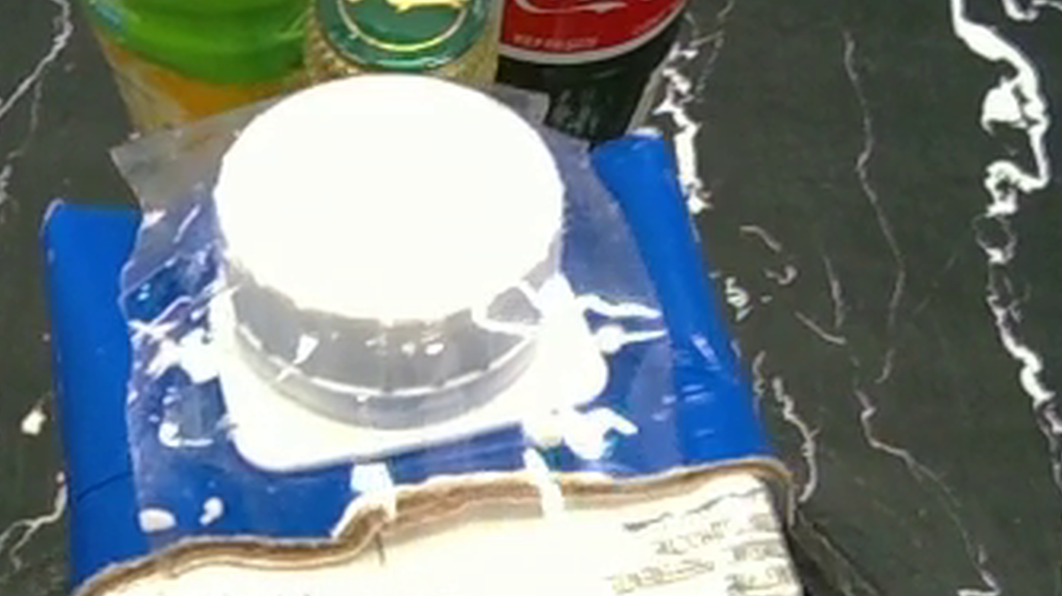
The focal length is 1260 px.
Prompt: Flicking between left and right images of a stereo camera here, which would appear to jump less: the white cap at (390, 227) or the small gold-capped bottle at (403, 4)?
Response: The small gold-capped bottle

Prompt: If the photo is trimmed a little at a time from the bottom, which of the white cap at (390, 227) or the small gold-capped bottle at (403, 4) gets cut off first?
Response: The white cap

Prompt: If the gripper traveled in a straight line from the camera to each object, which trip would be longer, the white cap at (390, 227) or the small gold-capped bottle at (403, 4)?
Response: The small gold-capped bottle

